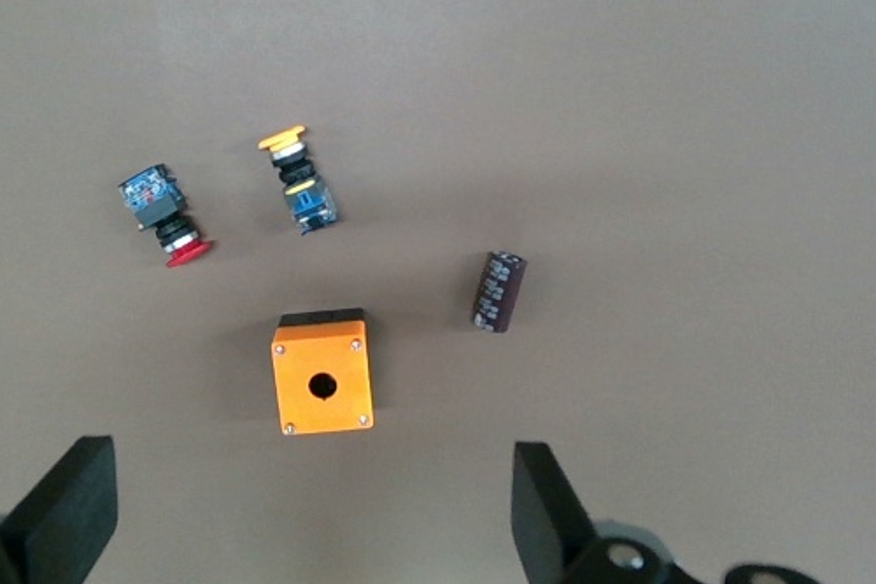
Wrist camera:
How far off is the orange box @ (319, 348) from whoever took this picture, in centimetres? About 51.5cm from the camera.
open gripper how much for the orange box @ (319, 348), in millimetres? I'd put it at 70mm.
